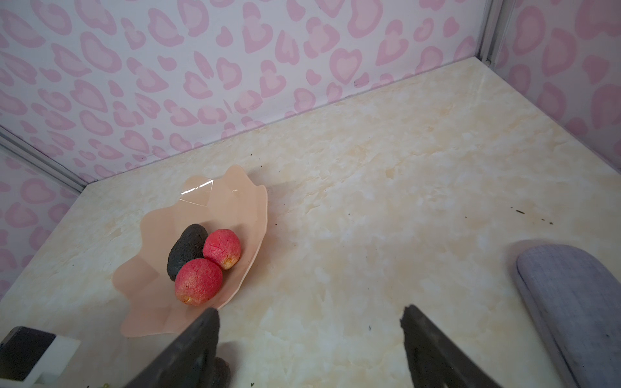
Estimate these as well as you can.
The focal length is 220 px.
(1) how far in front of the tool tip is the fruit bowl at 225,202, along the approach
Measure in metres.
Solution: About 0.290 metres along the axis.
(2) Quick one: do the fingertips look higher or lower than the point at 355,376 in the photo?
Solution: The fingertips are higher in the photo.
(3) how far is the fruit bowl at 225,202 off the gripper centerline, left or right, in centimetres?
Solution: That's 14.9 centimetres left.
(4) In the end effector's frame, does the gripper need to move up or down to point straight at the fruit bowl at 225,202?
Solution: Move the gripper down.
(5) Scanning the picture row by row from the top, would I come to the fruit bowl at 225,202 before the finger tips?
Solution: Yes.
